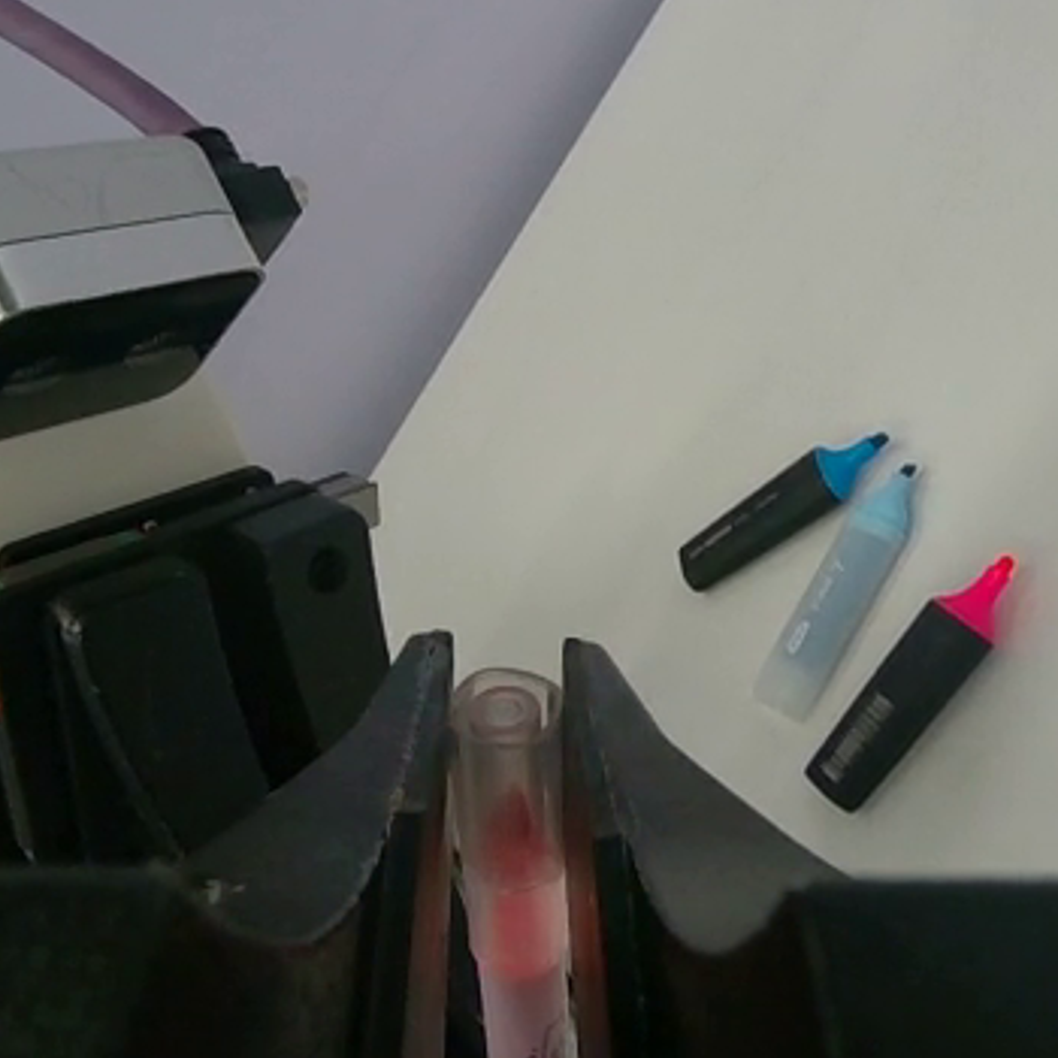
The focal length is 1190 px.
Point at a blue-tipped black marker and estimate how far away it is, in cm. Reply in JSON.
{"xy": [823, 476], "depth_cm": 45.3}
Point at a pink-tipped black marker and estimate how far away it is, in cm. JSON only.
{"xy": [929, 663], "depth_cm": 38.3}
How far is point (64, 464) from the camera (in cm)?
18.3
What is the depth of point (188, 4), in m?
0.656
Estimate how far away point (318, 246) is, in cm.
73.3
